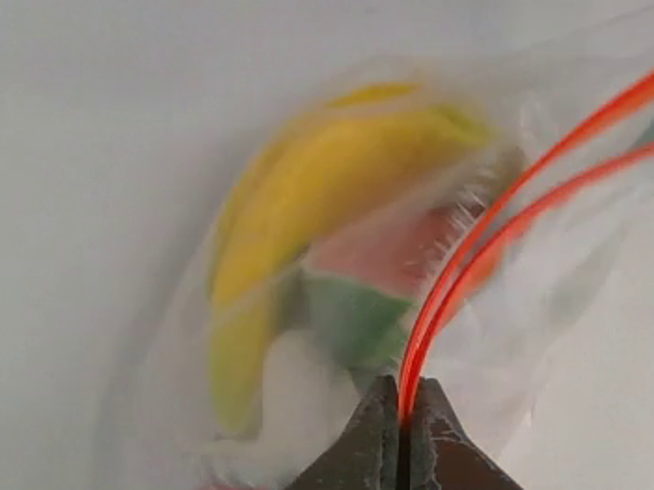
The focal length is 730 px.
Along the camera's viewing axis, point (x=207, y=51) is 39.9 centimetres out.
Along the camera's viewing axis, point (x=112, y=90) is 40.0 centimetres out.
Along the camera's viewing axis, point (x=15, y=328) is 35.9 centimetres out.
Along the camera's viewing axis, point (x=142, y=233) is 36.6 centimetres out.
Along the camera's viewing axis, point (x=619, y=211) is 32.6 centimetres out.
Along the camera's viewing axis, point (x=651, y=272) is 31.4 centimetres out.
